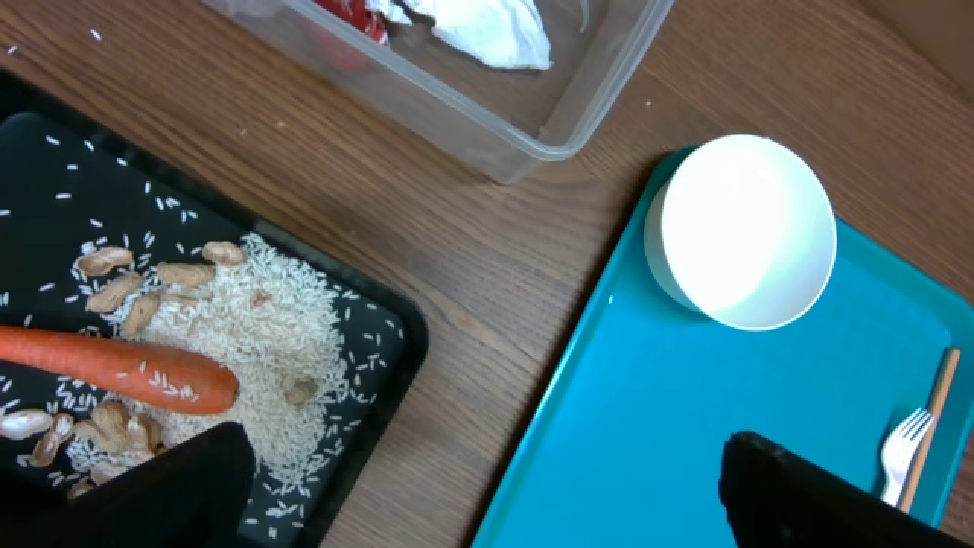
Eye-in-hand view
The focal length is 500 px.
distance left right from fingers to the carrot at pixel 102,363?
19.8cm left, roughly.
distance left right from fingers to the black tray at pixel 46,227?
24.1cm left, roughly.
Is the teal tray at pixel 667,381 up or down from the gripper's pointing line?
Go down.
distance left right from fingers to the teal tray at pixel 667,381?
12.0cm right, roughly.
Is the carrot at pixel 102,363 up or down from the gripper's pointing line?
Shift down.
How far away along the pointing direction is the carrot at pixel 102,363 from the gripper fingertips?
About 13.4cm, forward only.
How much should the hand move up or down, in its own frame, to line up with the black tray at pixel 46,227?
It's 2.1cm down.
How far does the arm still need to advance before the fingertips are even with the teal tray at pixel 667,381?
Approximately 19.7cm.
